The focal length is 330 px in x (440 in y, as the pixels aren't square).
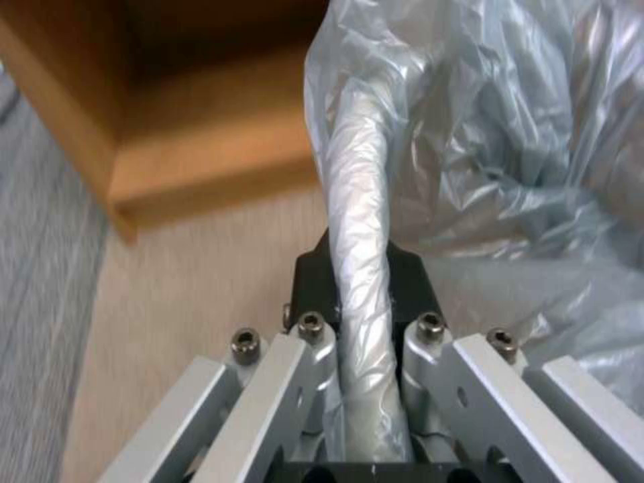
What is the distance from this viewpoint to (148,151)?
0.441m

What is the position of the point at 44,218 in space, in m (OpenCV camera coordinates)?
(-0.421, -0.024, 0.494)

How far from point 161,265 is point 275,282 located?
0.159 m

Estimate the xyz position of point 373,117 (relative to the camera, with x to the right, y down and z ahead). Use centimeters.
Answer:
(2.1, -3.6, 12.9)

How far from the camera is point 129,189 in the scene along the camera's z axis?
41.1cm

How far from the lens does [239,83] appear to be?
499mm

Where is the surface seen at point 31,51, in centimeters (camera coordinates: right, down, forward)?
(-28.1, -13.7, 31.6)

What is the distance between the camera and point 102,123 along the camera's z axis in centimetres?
41.9

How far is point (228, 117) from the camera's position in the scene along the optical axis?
0.464 metres

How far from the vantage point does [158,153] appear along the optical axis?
439mm

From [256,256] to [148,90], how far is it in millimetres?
276

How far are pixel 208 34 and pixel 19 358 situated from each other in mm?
453

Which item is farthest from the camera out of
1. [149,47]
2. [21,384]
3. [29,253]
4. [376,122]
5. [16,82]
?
[149,47]

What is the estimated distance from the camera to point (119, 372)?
0.373 m

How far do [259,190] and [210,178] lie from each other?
69mm

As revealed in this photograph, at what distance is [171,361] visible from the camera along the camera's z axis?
374mm

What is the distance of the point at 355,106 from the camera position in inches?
5.19

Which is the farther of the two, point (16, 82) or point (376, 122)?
point (16, 82)

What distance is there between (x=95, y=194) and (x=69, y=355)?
0.149m

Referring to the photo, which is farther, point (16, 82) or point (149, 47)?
point (149, 47)

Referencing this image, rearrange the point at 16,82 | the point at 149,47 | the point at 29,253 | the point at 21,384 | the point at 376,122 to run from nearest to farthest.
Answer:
the point at 376,122
the point at 16,82
the point at 21,384
the point at 29,253
the point at 149,47

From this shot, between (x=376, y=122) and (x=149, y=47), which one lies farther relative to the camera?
(x=149, y=47)

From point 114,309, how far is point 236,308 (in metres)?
0.160
